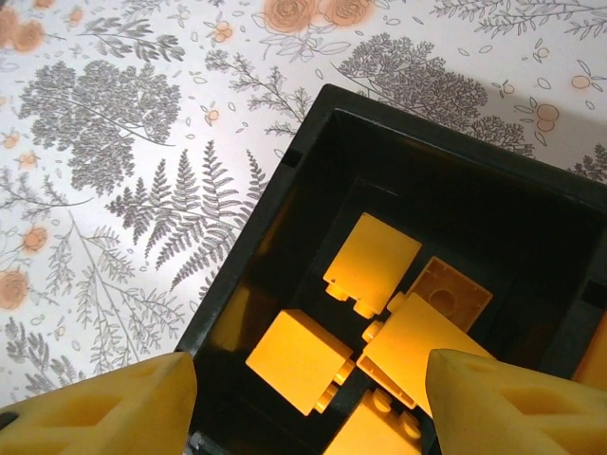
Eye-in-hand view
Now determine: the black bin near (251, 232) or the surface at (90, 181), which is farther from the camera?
The surface at (90, 181) is farther.

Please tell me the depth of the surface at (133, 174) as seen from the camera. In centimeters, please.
Roughly 26 centimeters.

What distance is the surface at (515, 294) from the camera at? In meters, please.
That's 0.17 meters.

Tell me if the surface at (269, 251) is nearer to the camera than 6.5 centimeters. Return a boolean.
False

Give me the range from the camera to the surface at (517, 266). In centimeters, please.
I'd say 18 centimeters.

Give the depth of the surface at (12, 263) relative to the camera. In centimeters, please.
Its depth is about 27 centimeters.

